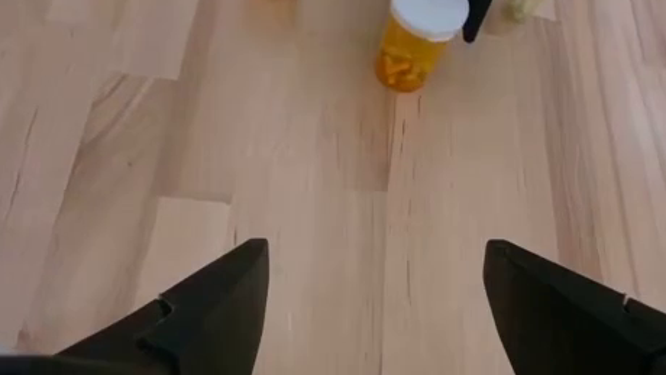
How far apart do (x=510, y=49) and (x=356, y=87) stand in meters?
0.128

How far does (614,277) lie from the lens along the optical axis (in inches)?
11.45

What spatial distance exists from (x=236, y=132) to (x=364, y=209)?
0.303 ft

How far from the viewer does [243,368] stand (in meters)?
0.087

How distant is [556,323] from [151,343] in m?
0.063

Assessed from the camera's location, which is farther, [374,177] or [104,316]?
[374,177]

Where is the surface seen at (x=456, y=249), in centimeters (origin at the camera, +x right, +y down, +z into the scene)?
(7.5, 3.8, 28.4)

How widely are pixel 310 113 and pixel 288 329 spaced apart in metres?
0.135

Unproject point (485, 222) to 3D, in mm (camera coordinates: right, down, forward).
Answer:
(96, 22, 293)

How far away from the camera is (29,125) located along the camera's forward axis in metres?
0.277

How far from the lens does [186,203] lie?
271mm

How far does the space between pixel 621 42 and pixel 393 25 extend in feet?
0.715

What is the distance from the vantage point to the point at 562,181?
312mm

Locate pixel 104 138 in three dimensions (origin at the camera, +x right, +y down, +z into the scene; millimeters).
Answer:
(-136, -30, 280)

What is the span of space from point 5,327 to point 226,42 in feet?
0.684

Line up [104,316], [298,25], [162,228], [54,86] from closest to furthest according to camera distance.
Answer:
[104,316]
[162,228]
[54,86]
[298,25]

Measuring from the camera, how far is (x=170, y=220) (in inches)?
10.49

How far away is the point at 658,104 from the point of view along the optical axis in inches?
13.74

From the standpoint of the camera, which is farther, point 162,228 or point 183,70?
point 183,70

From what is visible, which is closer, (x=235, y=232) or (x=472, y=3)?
(x=235, y=232)

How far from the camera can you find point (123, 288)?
0.819ft

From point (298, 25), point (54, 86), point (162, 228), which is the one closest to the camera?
point (162, 228)

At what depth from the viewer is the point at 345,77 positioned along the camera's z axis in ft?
1.049
